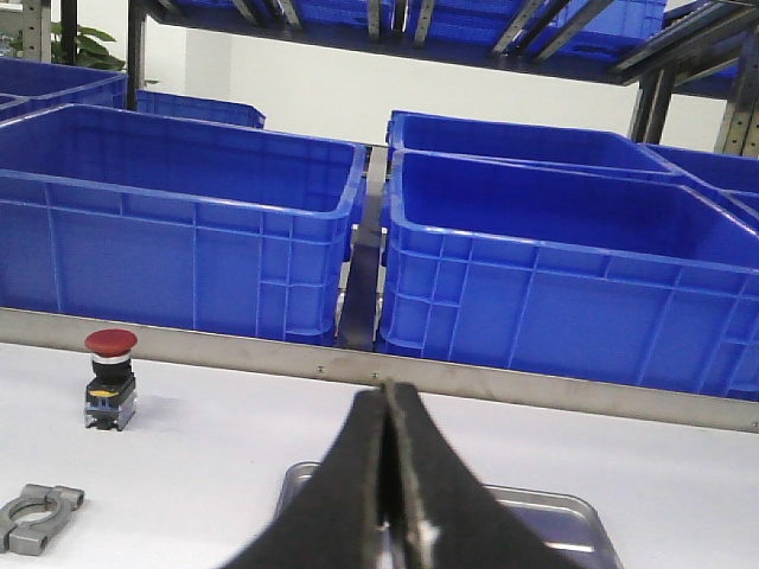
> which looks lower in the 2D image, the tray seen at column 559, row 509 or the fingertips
the tray seen at column 559, row 509
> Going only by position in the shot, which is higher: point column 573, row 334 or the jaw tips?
point column 573, row 334
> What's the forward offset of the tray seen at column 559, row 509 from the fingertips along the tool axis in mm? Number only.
258
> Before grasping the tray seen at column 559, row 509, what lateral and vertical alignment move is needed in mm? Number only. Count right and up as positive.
+134, -255
